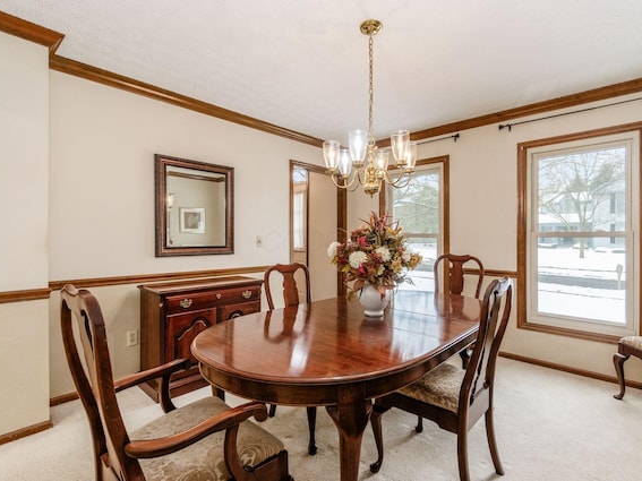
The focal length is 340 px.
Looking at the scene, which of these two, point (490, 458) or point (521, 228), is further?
point (521, 228)

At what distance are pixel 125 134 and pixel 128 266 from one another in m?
1.11

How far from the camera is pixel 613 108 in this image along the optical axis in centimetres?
286

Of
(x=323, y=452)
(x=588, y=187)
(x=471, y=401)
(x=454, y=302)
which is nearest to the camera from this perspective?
(x=471, y=401)

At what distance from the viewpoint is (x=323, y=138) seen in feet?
14.7

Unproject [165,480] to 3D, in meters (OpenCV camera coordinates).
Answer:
(-0.49, 0.76, 1.09)

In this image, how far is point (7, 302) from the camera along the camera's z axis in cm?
214

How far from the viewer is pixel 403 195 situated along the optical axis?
4475 mm

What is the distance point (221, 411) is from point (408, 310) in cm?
130

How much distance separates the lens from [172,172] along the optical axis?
10.4ft

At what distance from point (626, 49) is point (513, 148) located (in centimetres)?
122

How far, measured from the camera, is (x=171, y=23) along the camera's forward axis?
2.12 m

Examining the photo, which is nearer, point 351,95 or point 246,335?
point 246,335

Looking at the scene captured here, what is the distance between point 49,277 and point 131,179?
96 centimetres

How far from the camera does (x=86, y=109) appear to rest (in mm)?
2701

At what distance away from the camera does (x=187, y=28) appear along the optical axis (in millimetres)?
2166

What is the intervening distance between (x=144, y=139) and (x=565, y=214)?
154 inches

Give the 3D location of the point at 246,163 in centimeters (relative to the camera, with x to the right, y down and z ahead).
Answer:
(-81, -85, 376)

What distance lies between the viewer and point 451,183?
154 inches

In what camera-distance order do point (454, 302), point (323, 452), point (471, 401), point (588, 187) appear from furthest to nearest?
point (588, 187), point (454, 302), point (323, 452), point (471, 401)

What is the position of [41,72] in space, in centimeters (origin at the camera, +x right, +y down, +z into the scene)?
(-180, -108, 225)

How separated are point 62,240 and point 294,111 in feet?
7.63

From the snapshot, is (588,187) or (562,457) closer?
(562,457)
